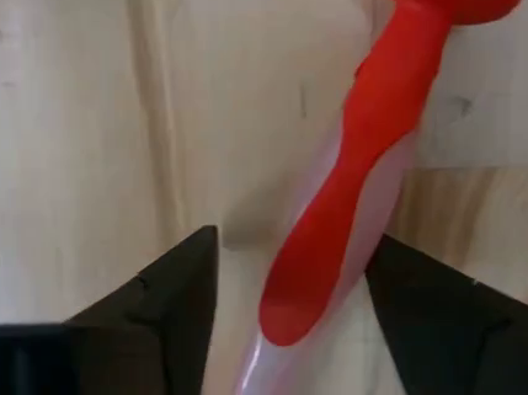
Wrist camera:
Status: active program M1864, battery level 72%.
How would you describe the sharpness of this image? Soft and somewhat blurry.
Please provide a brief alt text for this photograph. A long red and translucent object lies on a wooden surface near two dark gripper fingers.
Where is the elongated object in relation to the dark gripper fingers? It lies between the two dark gripper fingers.
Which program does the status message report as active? The status message reports that program M1864 is active.
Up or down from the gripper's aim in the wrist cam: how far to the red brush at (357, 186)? Up 2.7 cm
